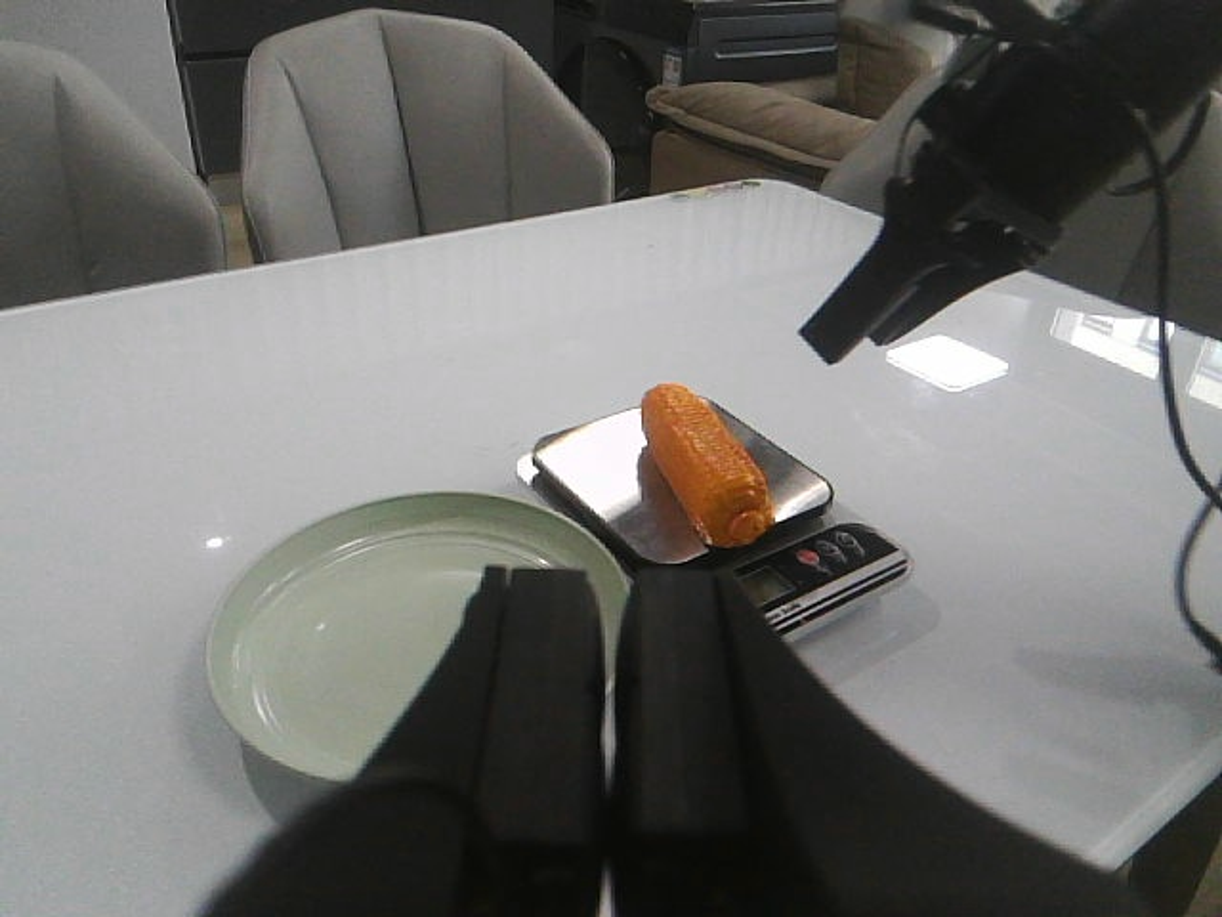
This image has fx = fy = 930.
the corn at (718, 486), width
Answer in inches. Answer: 1.7 in.
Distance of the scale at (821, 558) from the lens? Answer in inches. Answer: 19.9 in.
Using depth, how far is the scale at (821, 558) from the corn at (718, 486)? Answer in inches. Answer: 3.2 in.
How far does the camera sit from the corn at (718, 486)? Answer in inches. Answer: 18.6 in.
